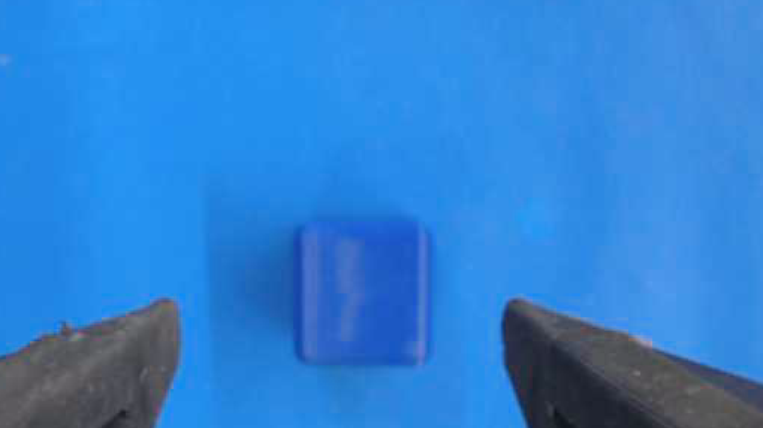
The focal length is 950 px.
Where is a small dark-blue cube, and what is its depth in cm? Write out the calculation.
Location: (362, 291)
Endpoints: (362, 220), (362, 365)
Size in the image = 365 - 220 = 145 px
True size ~ 4.0 cm
Depth = focal length * true size / size in the image = 950 * 4.0 / 145 = 26.2 cm
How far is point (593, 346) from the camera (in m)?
0.13
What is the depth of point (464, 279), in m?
0.30
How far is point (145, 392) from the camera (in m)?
0.15
